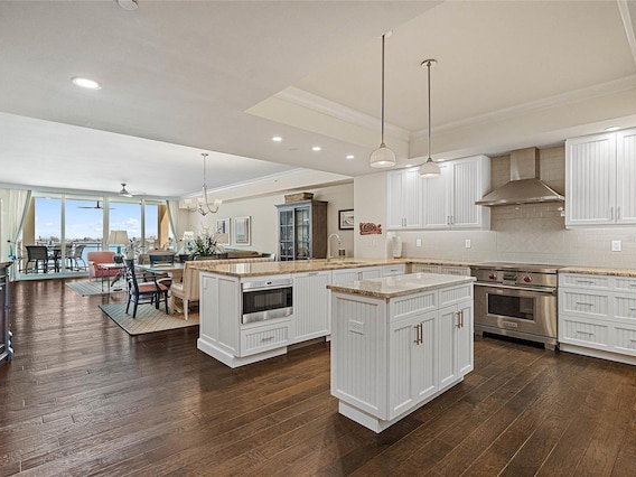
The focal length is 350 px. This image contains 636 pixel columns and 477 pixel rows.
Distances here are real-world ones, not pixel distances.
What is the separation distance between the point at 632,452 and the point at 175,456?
107 inches

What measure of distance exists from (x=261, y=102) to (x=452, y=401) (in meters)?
2.95

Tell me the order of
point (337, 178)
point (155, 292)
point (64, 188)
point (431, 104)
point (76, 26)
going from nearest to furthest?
point (76, 26), point (431, 104), point (155, 292), point (337, 178), point (64, 188)

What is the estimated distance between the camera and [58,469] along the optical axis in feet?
6.23

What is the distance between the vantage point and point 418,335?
248cm

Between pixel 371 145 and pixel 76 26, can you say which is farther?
pixel 371 145

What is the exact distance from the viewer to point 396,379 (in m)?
2.32

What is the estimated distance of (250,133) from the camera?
12.5ft

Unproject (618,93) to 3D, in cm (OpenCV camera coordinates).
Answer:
(288, -139, 344)

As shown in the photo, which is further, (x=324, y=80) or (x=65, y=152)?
(x=65, y=152)

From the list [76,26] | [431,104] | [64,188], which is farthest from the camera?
[64,188]

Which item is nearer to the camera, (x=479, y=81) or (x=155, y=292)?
(x=479, y=81)

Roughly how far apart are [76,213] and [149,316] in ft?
25.5

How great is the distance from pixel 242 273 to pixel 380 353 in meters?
1.66

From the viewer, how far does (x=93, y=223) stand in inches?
446

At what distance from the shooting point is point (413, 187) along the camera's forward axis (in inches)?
218

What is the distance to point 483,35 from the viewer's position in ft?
8.40

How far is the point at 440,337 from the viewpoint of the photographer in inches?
107

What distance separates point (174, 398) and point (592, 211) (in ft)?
15.2

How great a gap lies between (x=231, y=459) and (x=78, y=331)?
3708 mm

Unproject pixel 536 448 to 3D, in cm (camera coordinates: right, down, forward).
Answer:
(133, 128, 218)

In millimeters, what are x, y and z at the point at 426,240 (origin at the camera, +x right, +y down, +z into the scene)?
(1768, 28, 5814)

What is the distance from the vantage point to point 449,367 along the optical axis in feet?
9.32
